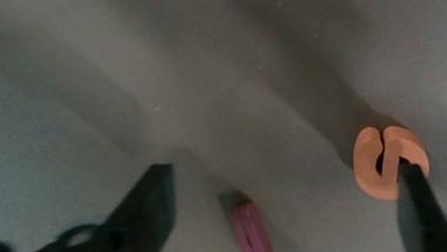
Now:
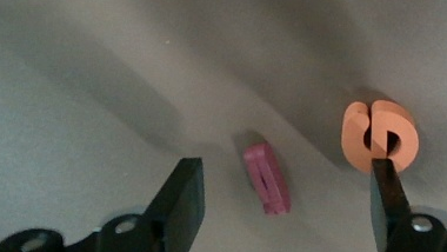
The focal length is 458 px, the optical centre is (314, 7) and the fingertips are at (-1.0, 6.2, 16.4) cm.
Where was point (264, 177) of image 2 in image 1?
[249, 236]
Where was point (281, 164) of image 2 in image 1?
[266, 223]
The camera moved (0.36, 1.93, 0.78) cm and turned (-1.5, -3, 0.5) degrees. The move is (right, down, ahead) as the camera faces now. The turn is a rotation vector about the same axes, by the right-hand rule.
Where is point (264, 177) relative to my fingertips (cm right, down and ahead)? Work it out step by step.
Same point in image 1: (249, 236)
Lens distortion: small
Without the rotation = (249, 236) rotated by (1.5, 3, -0.5) degrees = (276, 220)
Parallax in y = 220 - 177 = 43 px
Pixels from centre = 220 - 7 = 213 px
Depth = (focal length * move down - pixels from centre * move ahead) / parallax = (458 * 1.93 - 213 * 0.78) / 43 = (883.94 - 166.14) / 43 = 717.8 / 43 = 16.7 cm
Right of the camera = (x - centre x) * depth / focal length = (264 - 314) * 16.7 / 458 = -1.8 cm
Down from the camera = (y - centre y) * depth / focal length = (177 - 7) * 16.7 / 458 = 6.2 cm
Offset = (right, down, depth) - fingertips = (-1.8, 6.2, 16.7) - (-1.0, 6.2, 16.4) = (-0.8, 0.0, 0.3) cm
Between the fingers? yes
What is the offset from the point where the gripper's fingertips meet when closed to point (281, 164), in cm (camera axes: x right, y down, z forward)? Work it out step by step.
Same point in image 1: (266, 223)
Lens distortion: small
Without the rotation = (266, 223) rotated by (1.5, 3, -0.5) degrees = (292, 208)
Parallax in y = 208 - 164 = 44 px
Pixels from centre = 208 - 7 = 201 px
Depth = (focal length * move down - pixels from centre * move ahead) / parallax = (458 * 1.93 - 201 * 0.78) / 44 = (883.94 - 156.78) / 44 = 727.16 / 44 = 16.5 cm
Right of the camera = (x - centre x) * depth / focal length = (281 - 314) * 16.5 / 458 = -1.2 cm
Down from the camera = (y - centre y) * depth / focal length = (164 - 7) * 16.5 / 458 = 5.7 cm
Offset = (right, down, depth) - fingertips = (-1.2, 5.7, 16.5) - (-1.0, 6.2, 16.4) = (-0.2, -0.5, 0.1) cm
Between the fingers? yes
